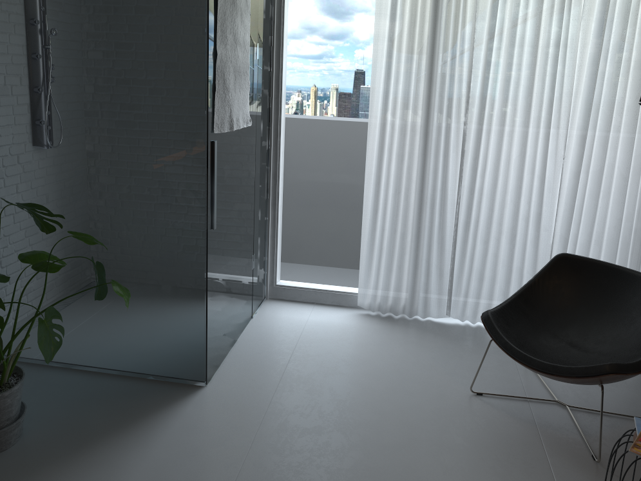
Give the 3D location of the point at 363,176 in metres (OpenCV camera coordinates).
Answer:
(0.29, -0.44, 3.85)

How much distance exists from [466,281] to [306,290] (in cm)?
111

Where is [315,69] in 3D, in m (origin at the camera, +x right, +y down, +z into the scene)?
(-0.03, -1.13, 3.70)

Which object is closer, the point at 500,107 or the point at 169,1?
the point at 169,1

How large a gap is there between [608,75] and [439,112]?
3.33 ft

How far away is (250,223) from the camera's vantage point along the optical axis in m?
3.57

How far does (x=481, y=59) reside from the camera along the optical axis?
344 centimetres

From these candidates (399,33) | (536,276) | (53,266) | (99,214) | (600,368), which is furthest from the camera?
(399,33)

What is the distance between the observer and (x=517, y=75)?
3.38m

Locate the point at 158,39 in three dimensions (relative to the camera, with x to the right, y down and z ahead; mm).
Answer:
(-750, -927, 2560)

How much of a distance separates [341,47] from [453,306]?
1.88 m

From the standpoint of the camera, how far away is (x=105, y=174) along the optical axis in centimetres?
279

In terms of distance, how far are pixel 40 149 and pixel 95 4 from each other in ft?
2.54

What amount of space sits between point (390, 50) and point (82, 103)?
1.80 m

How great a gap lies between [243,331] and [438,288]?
1311 millimetres

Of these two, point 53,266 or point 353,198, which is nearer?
point 53,266

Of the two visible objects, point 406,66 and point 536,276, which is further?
point 406,66

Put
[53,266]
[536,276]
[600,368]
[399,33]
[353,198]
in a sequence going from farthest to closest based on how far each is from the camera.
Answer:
1. [353,198]
2. [399,33]
3. [536,276]
4. [53,266]
5. [600,368]

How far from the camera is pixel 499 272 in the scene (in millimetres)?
3789

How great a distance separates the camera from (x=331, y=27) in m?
3.61

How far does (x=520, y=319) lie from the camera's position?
308 centimetres

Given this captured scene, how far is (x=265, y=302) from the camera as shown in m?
4.08

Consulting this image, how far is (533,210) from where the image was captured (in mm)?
3632
